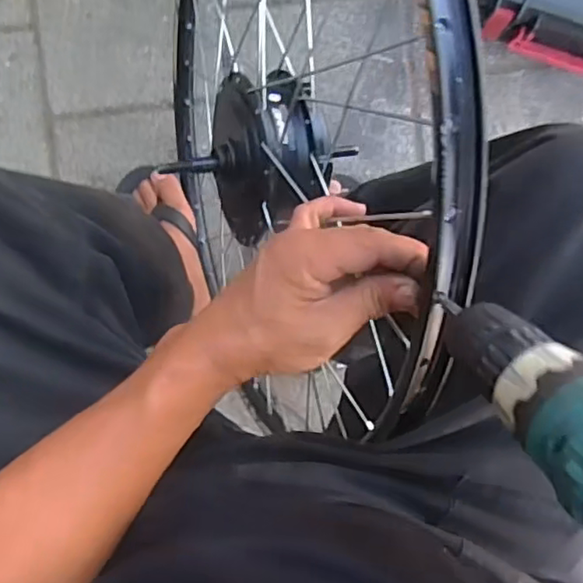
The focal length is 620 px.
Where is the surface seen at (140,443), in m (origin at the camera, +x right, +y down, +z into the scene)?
(-0.087, 0.086, 0.345)

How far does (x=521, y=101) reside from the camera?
856 millimetres

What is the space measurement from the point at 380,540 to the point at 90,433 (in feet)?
0.55

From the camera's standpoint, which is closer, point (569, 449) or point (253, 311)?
point (569, 449)

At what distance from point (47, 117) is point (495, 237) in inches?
24.36

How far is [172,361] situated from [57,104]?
57.0 cm

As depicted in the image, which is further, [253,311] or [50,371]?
[50,371]

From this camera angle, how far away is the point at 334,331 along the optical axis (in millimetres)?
358

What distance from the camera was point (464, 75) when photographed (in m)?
0.32

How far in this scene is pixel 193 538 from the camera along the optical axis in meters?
0.33

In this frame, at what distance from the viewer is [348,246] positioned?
1.143ft

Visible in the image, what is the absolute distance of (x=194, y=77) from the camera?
2.414 feet

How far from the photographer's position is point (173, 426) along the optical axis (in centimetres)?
35.9

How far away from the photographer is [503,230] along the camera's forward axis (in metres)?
0.41

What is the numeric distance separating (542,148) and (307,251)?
17.7cm

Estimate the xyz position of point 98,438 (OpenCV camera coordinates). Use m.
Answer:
(-0.111, 0.084, 0.343)

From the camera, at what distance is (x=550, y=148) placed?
1.342 feet

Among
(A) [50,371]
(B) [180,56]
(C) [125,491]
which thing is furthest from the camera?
(B) [180,56]

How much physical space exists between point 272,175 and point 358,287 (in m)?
0.16

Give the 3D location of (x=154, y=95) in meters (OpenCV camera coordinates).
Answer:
(-0.184, -0.259, 0.802)

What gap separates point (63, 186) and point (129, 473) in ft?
1.17

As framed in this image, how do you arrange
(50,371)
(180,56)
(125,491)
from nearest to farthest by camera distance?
(125,491)
(50,371)
(180,56)
